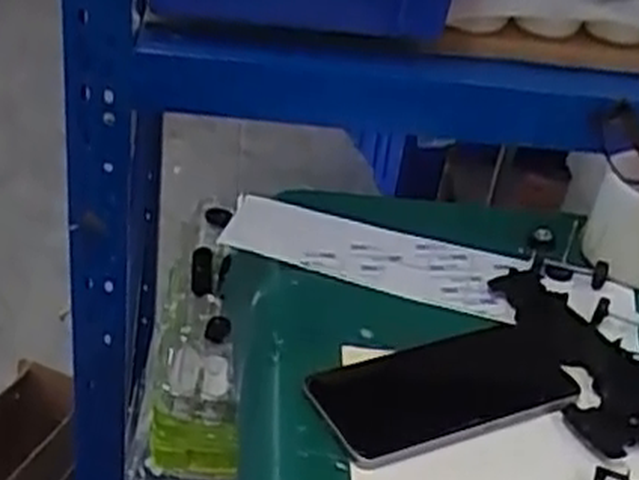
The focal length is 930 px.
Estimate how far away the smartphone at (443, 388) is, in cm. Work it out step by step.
Opposite edges: (328, 423), (558, 362)
Real span parallel to the image plane ≈ 14.4 cm
Span in the image = √((558 − 328)² + (423 − 362)²) = 238 px
Distance from the camera = focal length × real span ÷ span in the image = 930 × 14.4 ÷ 238 = 56.3 cm
